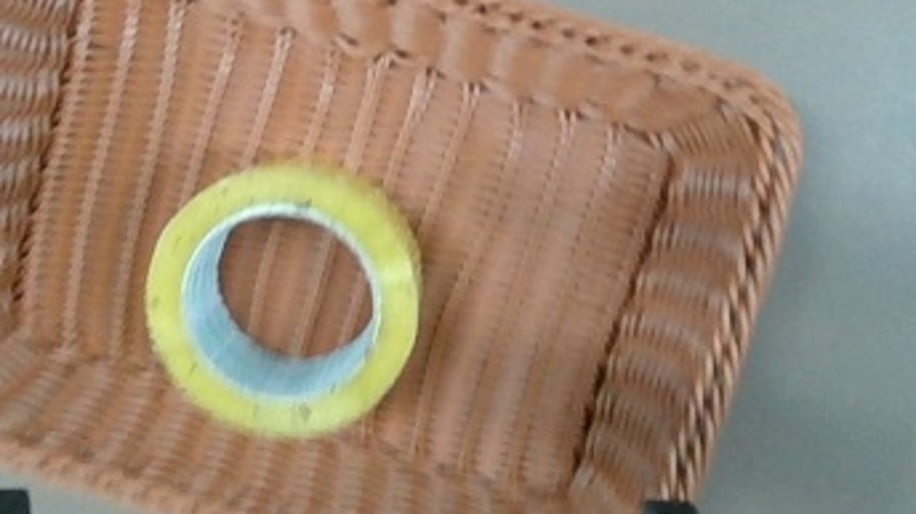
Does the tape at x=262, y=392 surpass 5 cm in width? Yep.
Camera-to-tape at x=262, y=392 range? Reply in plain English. Seen from the camera, the tape at x=262, y=392 lies at a depth of 43.0 cm.
